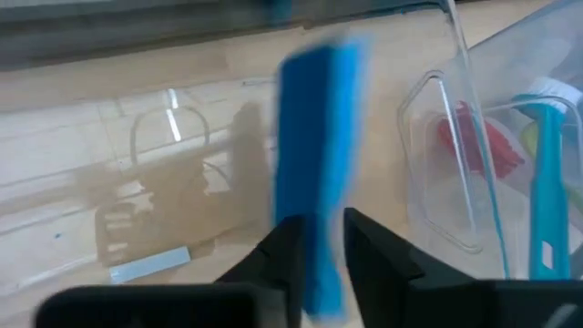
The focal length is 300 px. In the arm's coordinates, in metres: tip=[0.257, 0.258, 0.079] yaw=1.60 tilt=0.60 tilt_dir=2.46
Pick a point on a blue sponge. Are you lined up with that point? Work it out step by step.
Blue sponge: pixel (314, 164)
Where the gripper would land, going straight down: (257, 208)
Error right in the image ≈ -0.008 m, ignoring height (the point only appears right of the landing spot because of the viewpoint)
Error up in the image ≈ 0.019 m
Image right, in the arm's axes = (cos(yaw), sin(yaw)) = (cos(1.60), sin(1.60)) = (-0.029, 1.000)
Image up, in the arm's axes = (-sin(yaw), cos(yaw)) = (-1.000, -0.029)
Move = error right · image right + error up · image up = -0.008 · (-0.029, 1.000) + 0.019 · (-1.000, -0.029) = (-0.019, -0.009) m
New position = tip + move = (0.257, 0.258) + (-0.019, -0.009) = (0.238, 0.249) m
Distance to move = √((-0.019)² + (-0.009)²) = 0.021 m
Lined up (within 0.02 m)? 0.021 ≥ 0.02, so no
